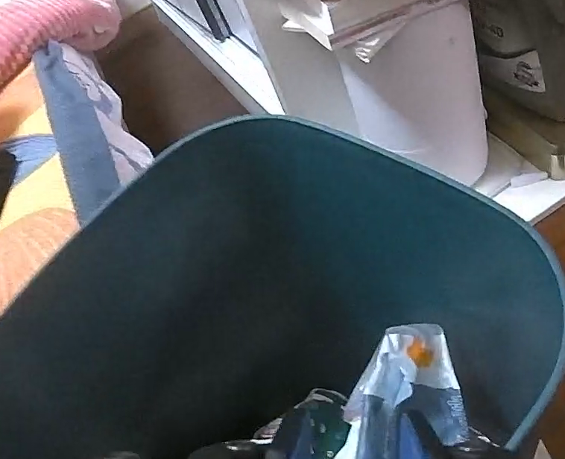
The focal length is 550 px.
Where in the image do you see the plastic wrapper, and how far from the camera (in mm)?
(403,382), 248 mm

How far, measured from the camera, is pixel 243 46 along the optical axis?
1.13 m

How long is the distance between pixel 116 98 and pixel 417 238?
532mm

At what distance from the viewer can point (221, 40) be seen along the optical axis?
118.1 centimetres

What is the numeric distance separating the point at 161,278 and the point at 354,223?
11.2 centimetres

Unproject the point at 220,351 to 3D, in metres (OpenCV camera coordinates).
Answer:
(-0.041, 0.078, 0.355)

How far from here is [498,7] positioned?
0.64 metres

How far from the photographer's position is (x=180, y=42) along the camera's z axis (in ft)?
4.79

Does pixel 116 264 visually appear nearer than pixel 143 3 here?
Yes

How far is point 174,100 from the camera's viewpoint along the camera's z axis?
127.1cm

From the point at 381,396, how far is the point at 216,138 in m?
0.15

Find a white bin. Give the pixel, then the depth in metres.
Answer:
(417,83), 0.634 metres

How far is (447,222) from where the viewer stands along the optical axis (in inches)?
8.91

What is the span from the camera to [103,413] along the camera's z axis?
0.30 metres

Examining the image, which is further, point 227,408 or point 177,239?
point 227,408

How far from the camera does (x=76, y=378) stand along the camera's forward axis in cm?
28.5

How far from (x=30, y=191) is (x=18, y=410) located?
0.755 ft

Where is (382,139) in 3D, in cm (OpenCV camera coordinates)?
(13.1, -12.1, 72.4)

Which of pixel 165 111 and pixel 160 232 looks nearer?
pixel 160 232
